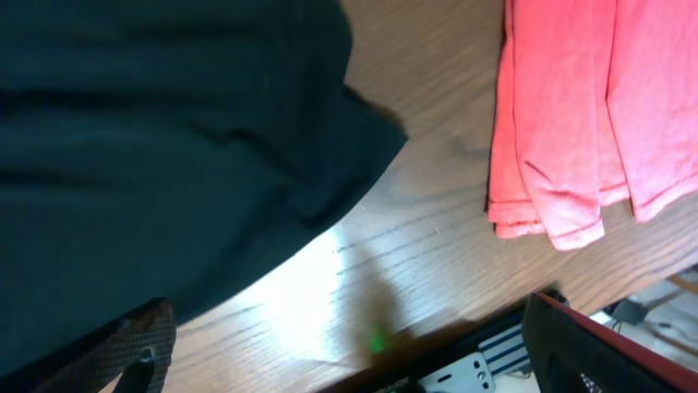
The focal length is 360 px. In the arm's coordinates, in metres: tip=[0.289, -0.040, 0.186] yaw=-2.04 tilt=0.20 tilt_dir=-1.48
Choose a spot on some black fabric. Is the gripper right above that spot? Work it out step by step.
Black fabric: pixel (194, 147)
Where the gripper would land: (305, 160)
Error right in the image: about -0.083 m
Error up in the image: about 0.012 m
Image right, in the arm's axes = (cos(yaw), sin(yaw)) = (cos(-2.04), sin(-2.04)) = (-0.452, -0.892)
Image up, in the arm's axes = (-sin(yaw), cos(yaw)) = (0.892, -0.452)
Move = error right * image right + error up * image up = -0.083 * (-0.452, -0.892) + 0.012 * (0.892, -0.452) = (0.048, 0.069) m
Target = tip + move = (0.289, -0.040) + (0.048, 0.069) = (0.337, 0.029) m
Distance to move = sqrt(0.048^2 + 0.069^2) = 0.084 m
Lined up (within 0.02 m)? 0.084 >= 0.02, so no
